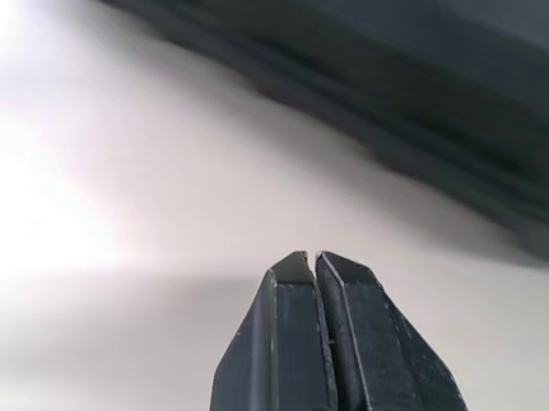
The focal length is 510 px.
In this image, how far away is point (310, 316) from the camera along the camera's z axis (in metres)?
0.069

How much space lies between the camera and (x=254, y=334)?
0.069 m

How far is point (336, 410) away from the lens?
0.059 m

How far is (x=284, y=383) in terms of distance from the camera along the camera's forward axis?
0.060 m

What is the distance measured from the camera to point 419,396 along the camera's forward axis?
0.060 metres

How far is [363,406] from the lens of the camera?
0.191 feet

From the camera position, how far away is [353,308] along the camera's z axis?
0.070 metres

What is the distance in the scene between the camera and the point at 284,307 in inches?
2.76
